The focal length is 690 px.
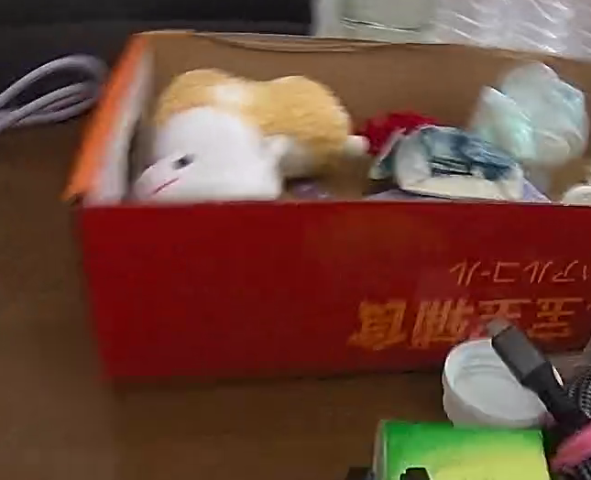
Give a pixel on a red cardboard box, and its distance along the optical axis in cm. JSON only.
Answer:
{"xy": [464, 289], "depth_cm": 22.6}

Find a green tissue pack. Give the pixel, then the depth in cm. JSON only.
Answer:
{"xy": [464, 472], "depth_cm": 16.0}

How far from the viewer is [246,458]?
0.671 feet

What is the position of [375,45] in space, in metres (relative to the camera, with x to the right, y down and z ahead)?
(0.046, -0.119, 0.403)

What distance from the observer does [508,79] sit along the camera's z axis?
0.391 meters

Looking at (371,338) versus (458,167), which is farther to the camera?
(458,167)

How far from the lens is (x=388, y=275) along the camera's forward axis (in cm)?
21.8

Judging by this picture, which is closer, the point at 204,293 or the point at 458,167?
the point at 204,293

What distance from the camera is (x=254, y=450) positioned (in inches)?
8.17

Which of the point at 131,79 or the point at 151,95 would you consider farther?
the point at 151,95

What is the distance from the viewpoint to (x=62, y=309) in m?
0.268

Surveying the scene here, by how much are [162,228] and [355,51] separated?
24.4cm

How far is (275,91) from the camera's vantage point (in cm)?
35.1

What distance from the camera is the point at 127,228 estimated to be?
0.198 meters

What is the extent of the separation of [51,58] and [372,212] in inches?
13.78

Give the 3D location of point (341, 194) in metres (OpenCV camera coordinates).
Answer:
(0.024, -0.024, 0.362)

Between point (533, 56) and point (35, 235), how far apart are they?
32.0 centimetres

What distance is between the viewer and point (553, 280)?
0.228 metres

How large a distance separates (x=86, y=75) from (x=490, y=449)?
383 millimetres
